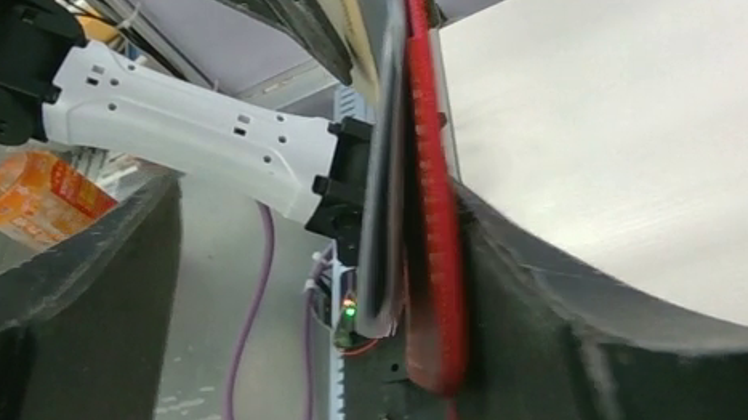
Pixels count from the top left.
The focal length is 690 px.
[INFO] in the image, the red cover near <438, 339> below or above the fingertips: Below
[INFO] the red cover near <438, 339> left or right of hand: Right
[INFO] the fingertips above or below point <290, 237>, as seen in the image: Above
